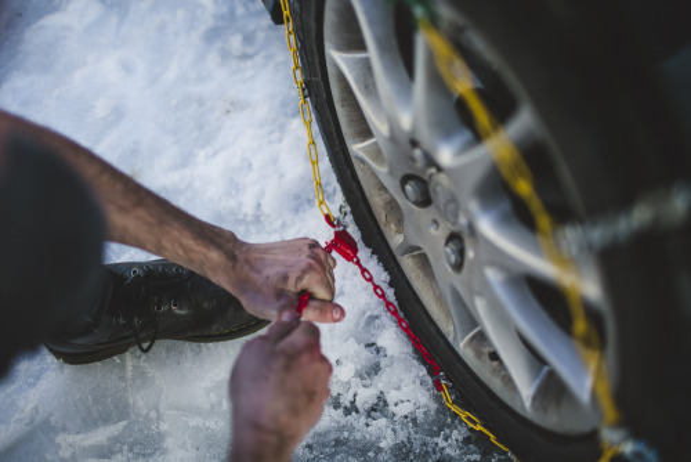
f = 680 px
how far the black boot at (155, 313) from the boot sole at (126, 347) Approx. 7.3 centimeters.
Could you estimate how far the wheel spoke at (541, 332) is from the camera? Approx. 57.8 centimeters.
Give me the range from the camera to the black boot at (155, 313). Approx. 83.8 centimeters.
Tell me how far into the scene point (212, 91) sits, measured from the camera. Approx. 105.5 centimeters.
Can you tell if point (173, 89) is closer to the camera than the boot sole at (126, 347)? No.
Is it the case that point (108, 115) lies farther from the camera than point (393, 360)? Yes.
